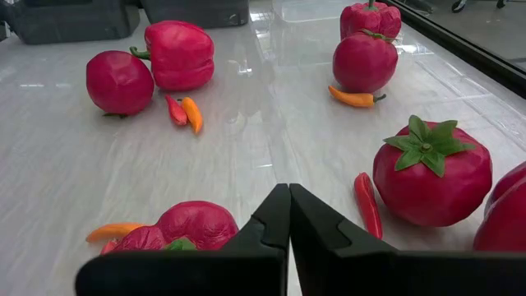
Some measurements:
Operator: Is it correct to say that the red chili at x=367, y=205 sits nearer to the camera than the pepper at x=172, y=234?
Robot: No.
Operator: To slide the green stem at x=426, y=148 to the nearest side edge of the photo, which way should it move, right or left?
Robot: Right.
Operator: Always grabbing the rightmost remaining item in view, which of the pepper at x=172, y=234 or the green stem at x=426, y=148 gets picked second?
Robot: The pepper.
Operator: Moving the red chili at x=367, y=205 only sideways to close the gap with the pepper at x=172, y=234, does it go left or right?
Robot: Left.
